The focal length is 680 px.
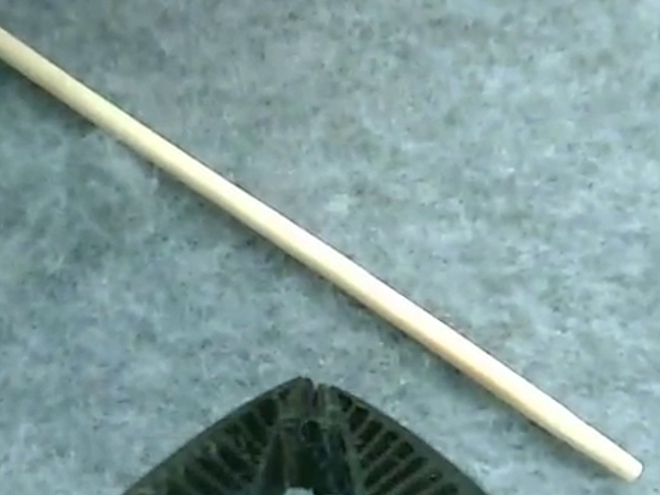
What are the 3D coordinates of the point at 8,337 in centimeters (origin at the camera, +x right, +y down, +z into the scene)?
(-6.8, 1.9, 14.6)

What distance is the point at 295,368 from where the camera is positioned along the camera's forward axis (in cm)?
14.0

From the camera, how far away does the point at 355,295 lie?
0.462 ft

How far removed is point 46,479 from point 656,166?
0.464ft

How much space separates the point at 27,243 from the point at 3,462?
0.05 m

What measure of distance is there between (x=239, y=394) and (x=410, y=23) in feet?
0.29

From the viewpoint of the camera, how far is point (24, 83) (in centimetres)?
15.8

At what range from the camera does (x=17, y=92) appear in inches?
6.21

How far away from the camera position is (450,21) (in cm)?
15.2

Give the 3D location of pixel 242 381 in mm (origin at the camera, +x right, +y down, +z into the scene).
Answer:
(-18, 28, 140)

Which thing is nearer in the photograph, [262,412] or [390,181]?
[262,412]

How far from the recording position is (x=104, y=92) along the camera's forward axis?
15.6cm

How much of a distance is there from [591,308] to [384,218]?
4.7cm

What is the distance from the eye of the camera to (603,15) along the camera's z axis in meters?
0.15

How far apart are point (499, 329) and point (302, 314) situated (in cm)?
4.1

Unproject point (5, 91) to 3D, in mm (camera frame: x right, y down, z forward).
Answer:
(-73, -35, 158)

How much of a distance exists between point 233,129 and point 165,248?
30 millimetres

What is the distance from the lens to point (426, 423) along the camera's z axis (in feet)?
0.45

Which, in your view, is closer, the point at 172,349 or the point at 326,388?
the point at 326,388

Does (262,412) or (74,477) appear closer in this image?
(262,412)

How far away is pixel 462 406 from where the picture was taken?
135mm
